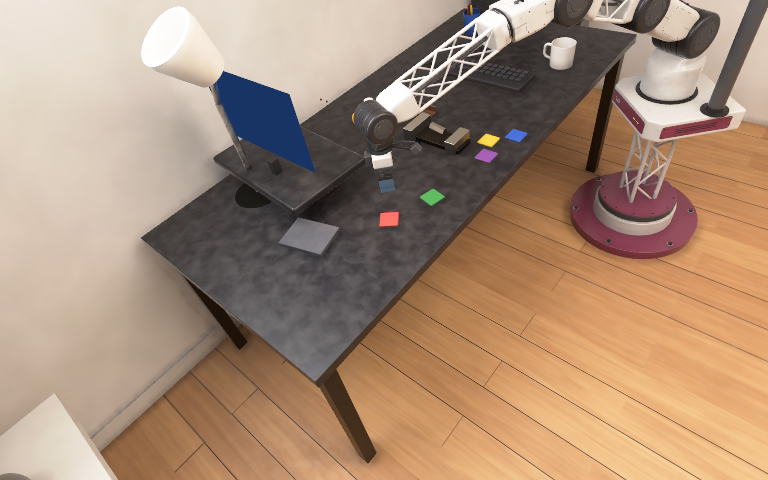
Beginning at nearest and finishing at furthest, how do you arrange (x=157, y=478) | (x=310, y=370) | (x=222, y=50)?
(x=310, y=370), (x=222, y=50), (x=157, y=478)

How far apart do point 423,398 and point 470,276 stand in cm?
63.7

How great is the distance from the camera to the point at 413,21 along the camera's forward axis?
7.532 ft

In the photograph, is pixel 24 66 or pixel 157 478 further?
pixel 157 478

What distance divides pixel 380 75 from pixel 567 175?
3.909 feet

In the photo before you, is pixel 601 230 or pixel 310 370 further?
pixel 601 230

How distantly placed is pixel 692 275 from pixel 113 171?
2311mm

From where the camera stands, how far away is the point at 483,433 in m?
1.688

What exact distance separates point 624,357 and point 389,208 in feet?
3.693

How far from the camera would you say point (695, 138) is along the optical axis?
8.509 feet

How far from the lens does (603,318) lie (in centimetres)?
192.8

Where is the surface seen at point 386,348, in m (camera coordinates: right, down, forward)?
(0.011, 0.470, 1.988)

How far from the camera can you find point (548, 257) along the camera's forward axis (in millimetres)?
2186

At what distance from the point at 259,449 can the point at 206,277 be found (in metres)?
0.786

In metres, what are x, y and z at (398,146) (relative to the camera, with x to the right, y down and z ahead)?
(0.040, -0.257, 1.260)

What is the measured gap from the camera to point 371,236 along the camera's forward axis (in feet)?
4.671

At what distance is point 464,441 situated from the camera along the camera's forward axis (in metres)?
1.679

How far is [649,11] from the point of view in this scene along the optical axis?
4.480 feet

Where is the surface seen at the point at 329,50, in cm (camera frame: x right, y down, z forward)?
(-23.3, -81.1, 196.3)

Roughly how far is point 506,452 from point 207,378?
4.213ft

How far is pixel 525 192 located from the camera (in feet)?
8.230

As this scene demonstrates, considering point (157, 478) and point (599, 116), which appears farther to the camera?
point (599, 116)

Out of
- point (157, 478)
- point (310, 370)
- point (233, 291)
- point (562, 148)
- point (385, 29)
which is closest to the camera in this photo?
point (310, 370)
